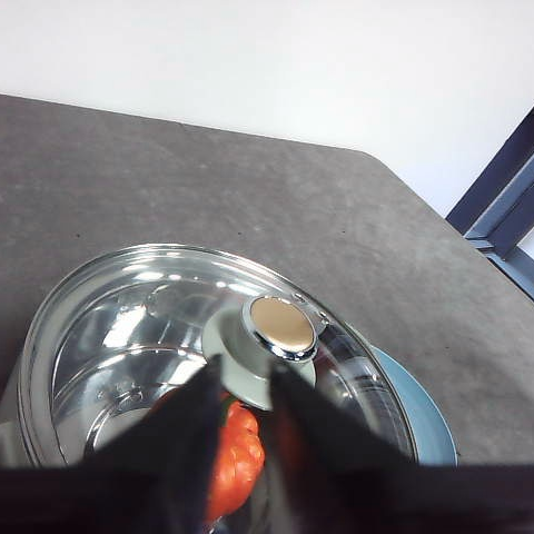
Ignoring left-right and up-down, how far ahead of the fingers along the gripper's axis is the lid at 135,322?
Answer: About 20.7cm along the axis.
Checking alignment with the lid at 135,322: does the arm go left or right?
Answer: Left.
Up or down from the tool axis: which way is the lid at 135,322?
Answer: You'd move down.
